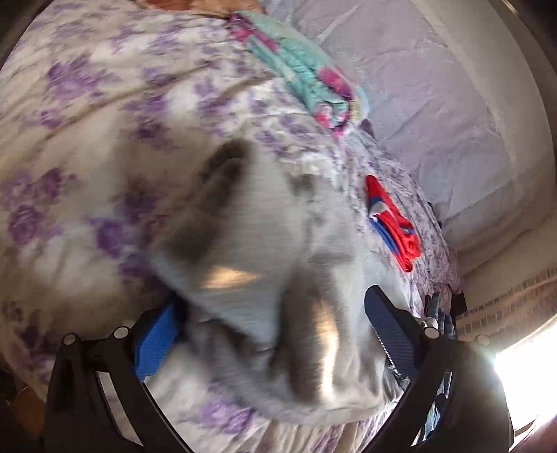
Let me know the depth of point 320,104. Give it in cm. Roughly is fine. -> Depth: 41 cm.
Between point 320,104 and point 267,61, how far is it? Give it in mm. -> Somewhere around 164 mm.
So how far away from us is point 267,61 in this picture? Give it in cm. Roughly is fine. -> Somewhere near 38 cm.
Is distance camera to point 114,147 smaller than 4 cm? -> No.
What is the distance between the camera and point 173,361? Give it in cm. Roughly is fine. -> 8 cm, roughly.
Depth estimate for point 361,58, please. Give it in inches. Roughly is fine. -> About 23 in.
